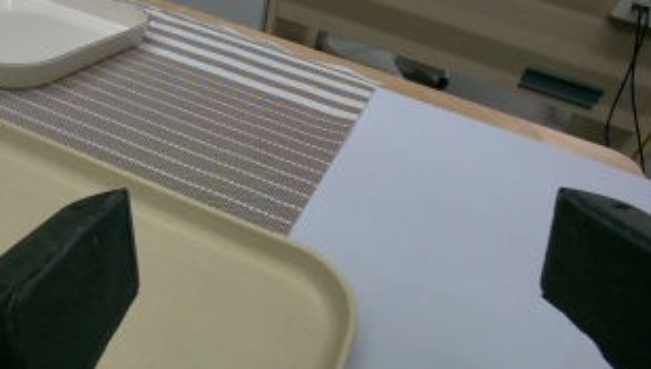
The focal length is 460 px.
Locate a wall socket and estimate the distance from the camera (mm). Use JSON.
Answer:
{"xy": [647, 15], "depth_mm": 1129}

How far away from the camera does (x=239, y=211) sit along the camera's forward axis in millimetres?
225

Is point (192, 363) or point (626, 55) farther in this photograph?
point (626, 55)

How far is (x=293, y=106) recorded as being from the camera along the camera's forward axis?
0.33 metres

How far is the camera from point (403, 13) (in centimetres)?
134.4

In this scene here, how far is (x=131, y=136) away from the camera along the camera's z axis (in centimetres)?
25.3

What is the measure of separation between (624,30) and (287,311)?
1.34m

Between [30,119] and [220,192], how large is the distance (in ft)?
0.39

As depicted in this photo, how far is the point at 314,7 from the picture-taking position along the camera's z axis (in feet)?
4.65

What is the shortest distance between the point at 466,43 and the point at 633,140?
533mm

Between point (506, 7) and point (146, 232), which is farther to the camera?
point (506, 7)

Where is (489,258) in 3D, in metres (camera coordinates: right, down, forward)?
(0.085, 0.038, 0.242)

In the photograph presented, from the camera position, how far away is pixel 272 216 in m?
0.23

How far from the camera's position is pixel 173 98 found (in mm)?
299

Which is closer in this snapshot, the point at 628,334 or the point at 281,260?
the point at 628,334

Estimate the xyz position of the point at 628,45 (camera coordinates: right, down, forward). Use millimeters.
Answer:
(772, -356, 1200)

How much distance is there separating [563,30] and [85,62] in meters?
1.26

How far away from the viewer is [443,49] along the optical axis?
136.2 cm
